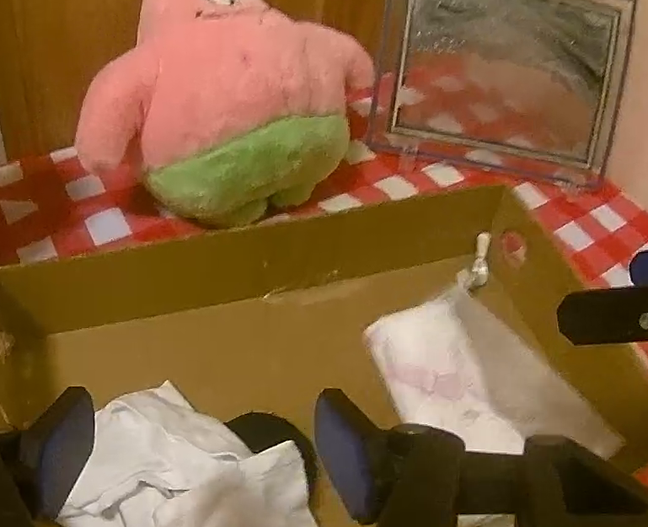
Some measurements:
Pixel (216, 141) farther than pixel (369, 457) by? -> 266 mm
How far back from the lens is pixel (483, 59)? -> 482 mm
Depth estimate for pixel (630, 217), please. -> 516 mm
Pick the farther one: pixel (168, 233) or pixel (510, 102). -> Pixel (510, 102)
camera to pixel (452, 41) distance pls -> 477 mm
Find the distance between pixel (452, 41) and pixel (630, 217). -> 222 mm
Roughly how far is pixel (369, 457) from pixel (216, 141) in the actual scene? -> 297 mm
